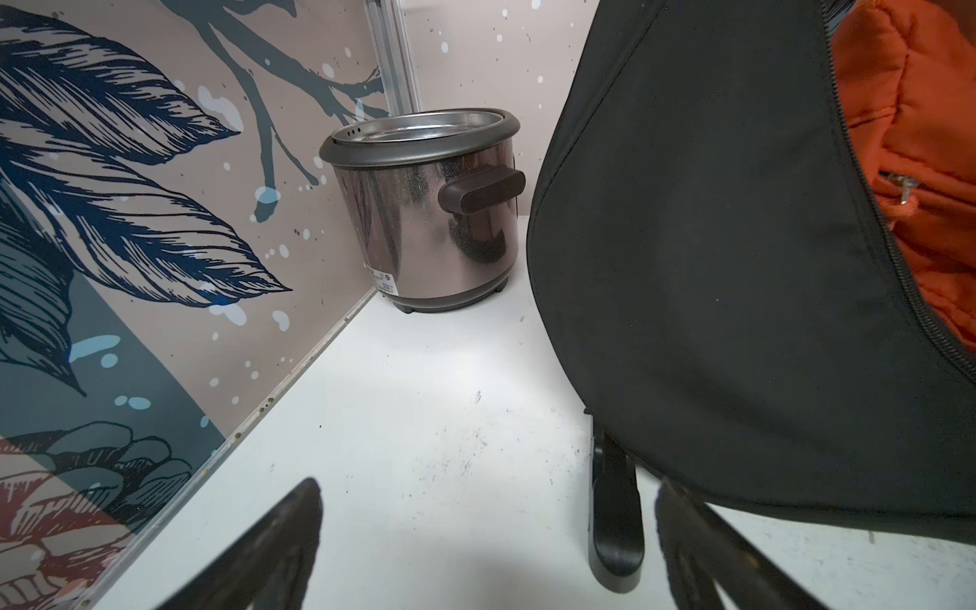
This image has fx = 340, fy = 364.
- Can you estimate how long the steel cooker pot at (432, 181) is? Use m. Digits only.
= 0.241
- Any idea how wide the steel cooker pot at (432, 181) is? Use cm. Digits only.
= 16.1
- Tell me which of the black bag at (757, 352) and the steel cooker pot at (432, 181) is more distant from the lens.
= steel cooker pot
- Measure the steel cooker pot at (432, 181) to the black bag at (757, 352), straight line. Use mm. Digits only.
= 252
